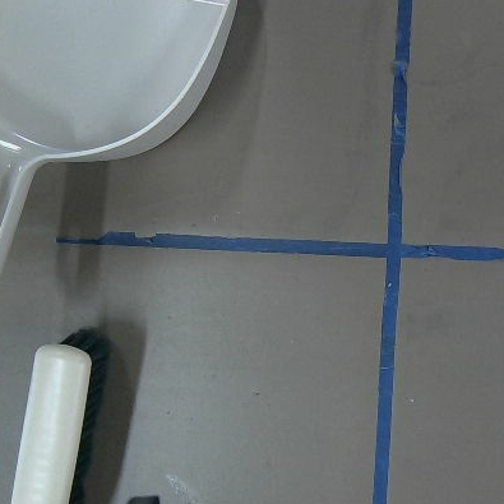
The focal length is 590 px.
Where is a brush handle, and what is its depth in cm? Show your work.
Position in the image: (59, 383)
Opposite edges: (17, 469), (71, 478)
Size in pixels = √((71 − 17)² + (478 − 469)²) = 55 px
Physical size ≈ 3.5 cm
Depth = focal length × physical size ÷ size in pixels = 590 × 3.5 ÷ 55 = 37.5 cm
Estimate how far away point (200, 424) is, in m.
0.438
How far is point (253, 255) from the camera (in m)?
0.433
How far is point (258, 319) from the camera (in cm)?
43.4
